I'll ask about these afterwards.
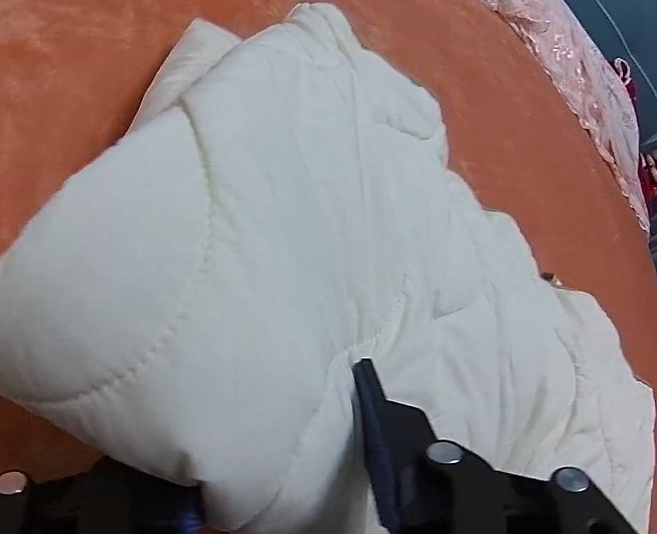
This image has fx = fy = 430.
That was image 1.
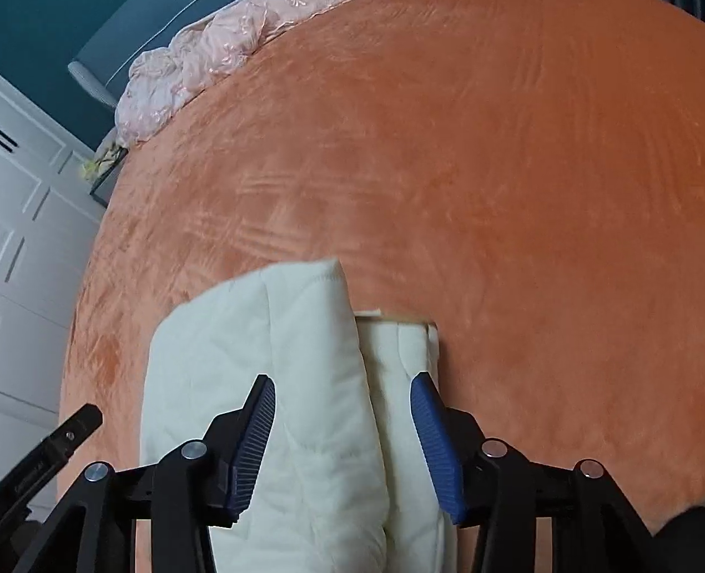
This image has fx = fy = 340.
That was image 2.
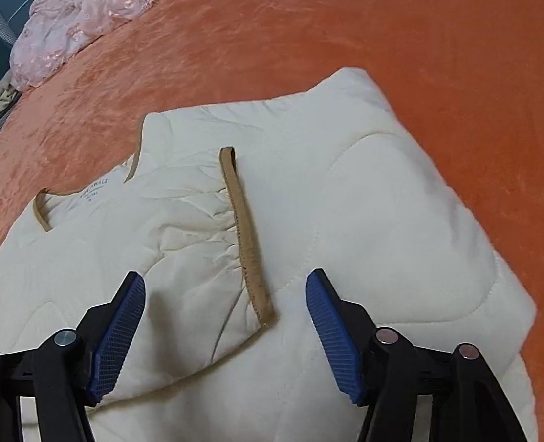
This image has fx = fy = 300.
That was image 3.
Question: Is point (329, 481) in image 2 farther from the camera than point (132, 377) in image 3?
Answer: yes

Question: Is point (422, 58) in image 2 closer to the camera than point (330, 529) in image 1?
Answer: no

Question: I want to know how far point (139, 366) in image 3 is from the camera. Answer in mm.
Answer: 116

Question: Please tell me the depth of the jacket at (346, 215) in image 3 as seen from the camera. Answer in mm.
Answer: 131

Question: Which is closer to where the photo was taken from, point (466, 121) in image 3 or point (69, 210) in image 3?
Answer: point (466, 121) in image 3

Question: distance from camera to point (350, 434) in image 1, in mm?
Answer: 106

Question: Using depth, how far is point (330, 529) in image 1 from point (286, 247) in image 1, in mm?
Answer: 78

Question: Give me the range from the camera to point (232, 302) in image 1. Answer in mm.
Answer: 84

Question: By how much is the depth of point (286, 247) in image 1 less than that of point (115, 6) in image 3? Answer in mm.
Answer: 552

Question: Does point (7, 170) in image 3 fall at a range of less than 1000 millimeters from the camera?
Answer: yes

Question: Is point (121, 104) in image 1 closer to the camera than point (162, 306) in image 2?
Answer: yes

